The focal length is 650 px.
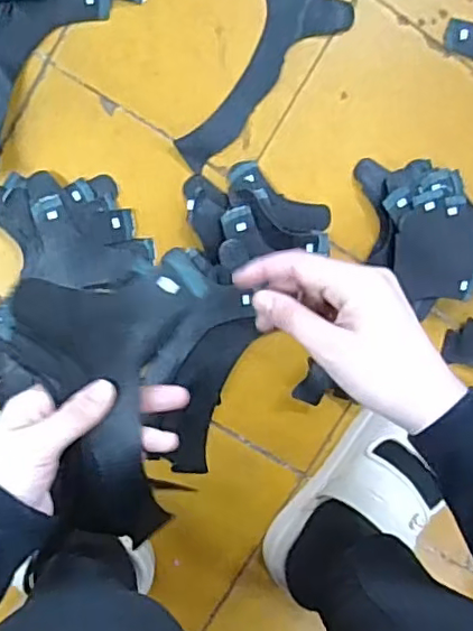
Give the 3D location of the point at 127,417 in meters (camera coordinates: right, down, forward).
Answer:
(-0.063, 0.059, 0.363)

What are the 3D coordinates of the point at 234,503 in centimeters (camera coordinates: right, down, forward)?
(-0.2, 18.9, 63.3)

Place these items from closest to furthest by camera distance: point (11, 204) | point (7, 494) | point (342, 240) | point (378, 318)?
point (7, 494) < point (378, 318) < point (11, 204) < point (342, 240)

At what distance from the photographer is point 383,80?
2.036ft

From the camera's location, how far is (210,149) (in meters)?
0.59

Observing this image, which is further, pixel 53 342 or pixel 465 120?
pixel 465 120

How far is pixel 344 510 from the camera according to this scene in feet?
1.79

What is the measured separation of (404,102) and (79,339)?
16.51 inches

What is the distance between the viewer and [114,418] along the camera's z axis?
1.188 feet

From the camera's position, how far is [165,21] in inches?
22.84

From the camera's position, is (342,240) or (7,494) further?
(342,240)

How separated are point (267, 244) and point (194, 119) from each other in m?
0.13

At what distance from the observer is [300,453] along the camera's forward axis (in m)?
0.63

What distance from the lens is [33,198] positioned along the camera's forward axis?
55.6cm

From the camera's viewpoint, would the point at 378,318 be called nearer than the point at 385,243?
Yes

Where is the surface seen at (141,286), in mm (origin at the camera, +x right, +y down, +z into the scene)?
(-52, -15, 350)

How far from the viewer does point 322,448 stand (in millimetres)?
633

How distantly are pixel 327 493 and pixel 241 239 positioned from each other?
0.782 ft

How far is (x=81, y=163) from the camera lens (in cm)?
57.8

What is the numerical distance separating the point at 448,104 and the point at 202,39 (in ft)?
0.76

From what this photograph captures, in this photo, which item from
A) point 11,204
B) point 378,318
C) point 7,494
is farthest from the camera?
point 11,204

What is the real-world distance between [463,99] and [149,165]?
29.4 cm

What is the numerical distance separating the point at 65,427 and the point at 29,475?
0.03 meters
